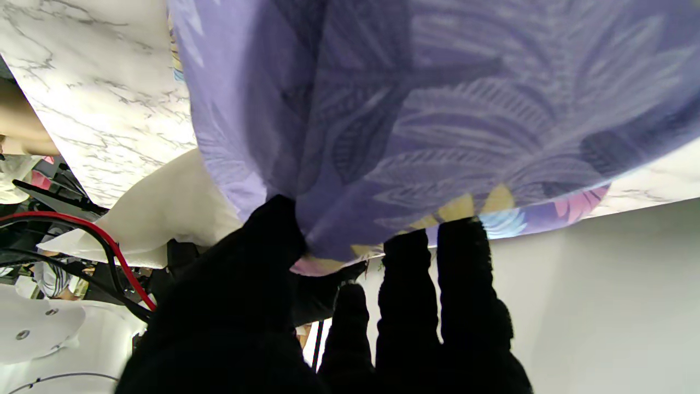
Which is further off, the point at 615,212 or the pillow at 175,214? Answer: The point at 615,212 is more distant.
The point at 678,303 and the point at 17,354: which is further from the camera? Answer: I think the point at 678,303.
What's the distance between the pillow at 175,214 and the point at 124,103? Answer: Estimated: 9 inches.
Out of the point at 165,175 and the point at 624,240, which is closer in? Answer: the point at 165,175
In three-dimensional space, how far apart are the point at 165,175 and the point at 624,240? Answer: About 22 inches.
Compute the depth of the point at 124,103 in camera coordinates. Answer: The depth is 14 inches.
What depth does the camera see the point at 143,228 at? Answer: 9 inches.
